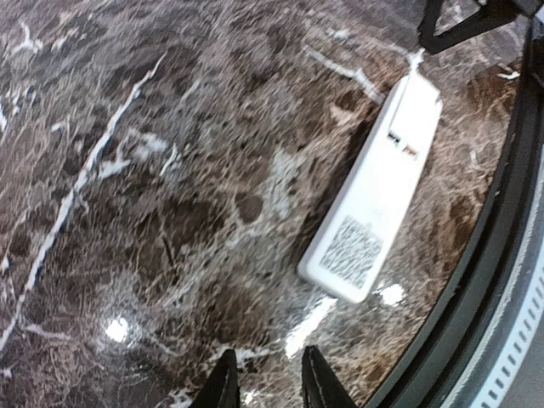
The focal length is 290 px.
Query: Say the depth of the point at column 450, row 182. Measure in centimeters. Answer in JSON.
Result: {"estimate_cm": 17.8}
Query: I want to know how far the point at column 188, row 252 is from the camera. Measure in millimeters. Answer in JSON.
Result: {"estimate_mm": 147}
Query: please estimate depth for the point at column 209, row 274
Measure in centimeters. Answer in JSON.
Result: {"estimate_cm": 14.6}
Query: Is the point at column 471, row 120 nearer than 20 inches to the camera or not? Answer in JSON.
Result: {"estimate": true}
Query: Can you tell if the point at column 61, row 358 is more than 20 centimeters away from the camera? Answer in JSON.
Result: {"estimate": false}
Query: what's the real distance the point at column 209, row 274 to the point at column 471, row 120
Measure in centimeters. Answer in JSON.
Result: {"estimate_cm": 23.5}
